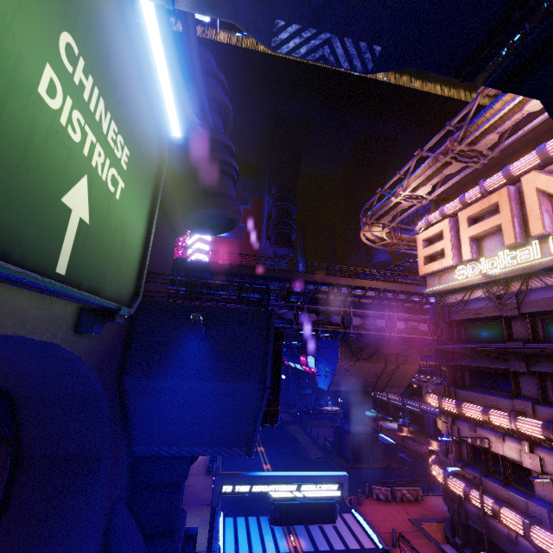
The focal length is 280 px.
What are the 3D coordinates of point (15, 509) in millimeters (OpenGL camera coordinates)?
(-7699, -6882, -8172)

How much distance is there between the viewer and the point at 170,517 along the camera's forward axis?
38.8 feet

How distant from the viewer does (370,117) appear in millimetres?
69000

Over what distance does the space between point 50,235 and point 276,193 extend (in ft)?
220

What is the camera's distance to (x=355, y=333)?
3041 centimetres

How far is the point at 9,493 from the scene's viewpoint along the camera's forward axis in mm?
8227

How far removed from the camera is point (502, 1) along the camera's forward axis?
9.42ft

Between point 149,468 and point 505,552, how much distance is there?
19881 mm

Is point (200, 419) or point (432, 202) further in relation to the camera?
point (432, 202)

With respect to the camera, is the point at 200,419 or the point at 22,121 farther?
the point at 200,419

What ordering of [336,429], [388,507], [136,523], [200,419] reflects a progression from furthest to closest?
1. [336,429]
2. [388,507]
3. [136,523]
4. [200,419]

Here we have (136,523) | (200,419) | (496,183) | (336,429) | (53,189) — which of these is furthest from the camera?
(336,429)

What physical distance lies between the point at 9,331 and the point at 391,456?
3977cm

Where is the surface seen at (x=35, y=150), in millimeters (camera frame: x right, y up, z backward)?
(-3055, 1596, -3510)

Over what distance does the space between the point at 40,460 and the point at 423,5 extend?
1353cm

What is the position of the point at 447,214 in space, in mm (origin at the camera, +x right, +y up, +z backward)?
(12720, 4605, -20609)

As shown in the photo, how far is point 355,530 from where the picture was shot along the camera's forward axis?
64.3ft

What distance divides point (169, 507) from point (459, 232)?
2238 cm

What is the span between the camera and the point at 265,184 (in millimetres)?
77875

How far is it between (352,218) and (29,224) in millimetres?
79897

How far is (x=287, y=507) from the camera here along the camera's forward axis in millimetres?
10492

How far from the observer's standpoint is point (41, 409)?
8.16 m

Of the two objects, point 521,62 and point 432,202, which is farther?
point 432,202
